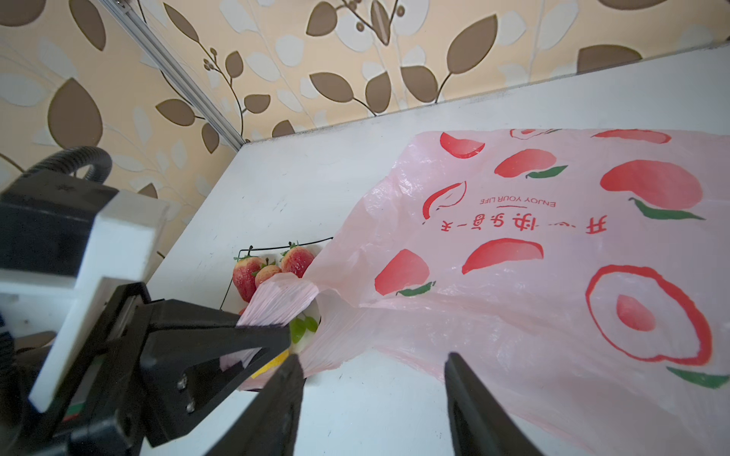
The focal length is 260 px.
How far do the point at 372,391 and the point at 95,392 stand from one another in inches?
10.24

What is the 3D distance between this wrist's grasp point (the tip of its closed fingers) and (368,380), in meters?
0.26

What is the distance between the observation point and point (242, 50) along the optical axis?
63.4 cm

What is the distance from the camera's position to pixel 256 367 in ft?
0.57

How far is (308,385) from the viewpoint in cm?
34.0

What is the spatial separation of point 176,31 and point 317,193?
540 mm

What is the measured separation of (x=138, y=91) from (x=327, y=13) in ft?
1.74

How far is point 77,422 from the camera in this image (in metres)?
0.10

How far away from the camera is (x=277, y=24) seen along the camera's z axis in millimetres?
568

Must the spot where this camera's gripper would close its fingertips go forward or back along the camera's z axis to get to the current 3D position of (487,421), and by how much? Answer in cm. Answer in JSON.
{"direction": "back", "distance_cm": 3.1}

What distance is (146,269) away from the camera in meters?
0.11

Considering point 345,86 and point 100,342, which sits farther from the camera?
point 345,86

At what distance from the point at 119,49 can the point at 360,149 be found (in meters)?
0.63

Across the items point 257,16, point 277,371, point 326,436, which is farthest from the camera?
point 257,16

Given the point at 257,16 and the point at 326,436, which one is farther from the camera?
the point at 257,16

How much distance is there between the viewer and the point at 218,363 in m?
0.17

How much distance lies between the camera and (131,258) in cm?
10.5

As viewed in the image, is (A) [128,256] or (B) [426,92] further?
(B) [426,92]

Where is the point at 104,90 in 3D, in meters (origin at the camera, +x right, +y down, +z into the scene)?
(-0.629, -0.286, 0.596)

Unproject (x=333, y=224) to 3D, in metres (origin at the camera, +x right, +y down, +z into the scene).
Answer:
(-0.076, 0.004, 0.490)

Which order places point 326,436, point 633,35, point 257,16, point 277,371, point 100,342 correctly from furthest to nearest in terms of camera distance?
point 257,16 → point 633,35 → point 326,436 → point 100,342 → point 277,371

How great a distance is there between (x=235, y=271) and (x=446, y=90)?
1.861 ft

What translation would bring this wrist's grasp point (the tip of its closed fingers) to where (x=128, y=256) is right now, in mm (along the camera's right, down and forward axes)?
(-100, -37, 10)

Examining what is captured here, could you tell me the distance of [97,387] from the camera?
11.5 centimetres

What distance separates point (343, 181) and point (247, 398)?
0.39 metres

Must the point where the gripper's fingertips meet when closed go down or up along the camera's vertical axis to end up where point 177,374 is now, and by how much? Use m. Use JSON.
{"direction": "down", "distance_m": 0.027}

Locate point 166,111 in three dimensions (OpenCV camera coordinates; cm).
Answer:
(-57.7, -28.7, 71.1)
